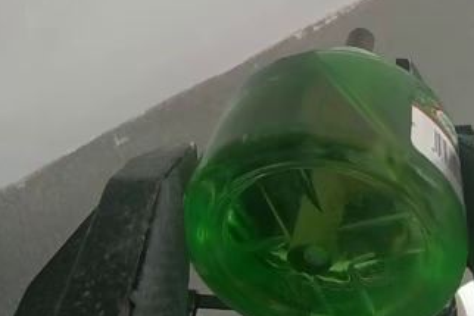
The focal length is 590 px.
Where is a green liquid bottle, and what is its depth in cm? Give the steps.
Position in the image: (326, 209)
Endpoints: (186, 212), (460, 184)
Apparent size = √((460 - 186)² + (212 - 184)²) = 275 px
Real size ≈ 4.0 cm
Depth = focal length · real size / apparent size = 590 · 4.0 / 275 = 8.6 cm
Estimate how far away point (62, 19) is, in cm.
33.8
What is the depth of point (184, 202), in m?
0.09
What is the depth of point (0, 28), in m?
0.31
